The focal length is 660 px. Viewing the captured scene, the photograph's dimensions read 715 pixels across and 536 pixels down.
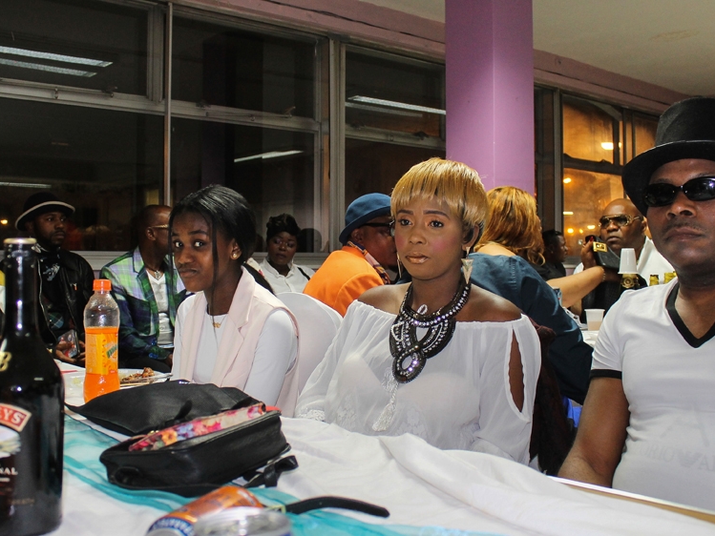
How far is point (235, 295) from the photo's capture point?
1.96 metres

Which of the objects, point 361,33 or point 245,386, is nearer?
point 245,386

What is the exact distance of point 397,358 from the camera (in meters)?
1.69

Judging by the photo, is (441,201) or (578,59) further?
(578,59)

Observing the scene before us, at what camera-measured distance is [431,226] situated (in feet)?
5.76

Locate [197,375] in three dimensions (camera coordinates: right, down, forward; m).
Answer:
(-0.49, 0.33, 2.00)

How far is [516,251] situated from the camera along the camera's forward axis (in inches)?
106

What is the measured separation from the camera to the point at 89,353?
172 centimetres

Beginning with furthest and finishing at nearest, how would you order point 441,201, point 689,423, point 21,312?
1. point 441,201
2. point 689,423
3. point 21,312

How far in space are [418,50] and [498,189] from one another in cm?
425

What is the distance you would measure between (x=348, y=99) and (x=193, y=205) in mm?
4635

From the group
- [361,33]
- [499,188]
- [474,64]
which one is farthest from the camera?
[361,33]

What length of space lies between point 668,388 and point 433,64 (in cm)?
608

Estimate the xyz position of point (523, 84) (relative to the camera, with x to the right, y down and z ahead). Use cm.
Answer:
(128, -142, 514)

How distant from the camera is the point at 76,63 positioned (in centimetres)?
514

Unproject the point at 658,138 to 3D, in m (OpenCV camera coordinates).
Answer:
(0.72, -0.31, 1.60)

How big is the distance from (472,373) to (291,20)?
4952mm

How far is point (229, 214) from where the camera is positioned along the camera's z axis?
6.71 ft

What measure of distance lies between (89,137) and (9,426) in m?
5.05

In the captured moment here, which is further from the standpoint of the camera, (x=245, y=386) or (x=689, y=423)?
(x=245, y=386)

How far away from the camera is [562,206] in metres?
8.18

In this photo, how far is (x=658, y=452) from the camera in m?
1.38

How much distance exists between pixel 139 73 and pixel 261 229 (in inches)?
67.7
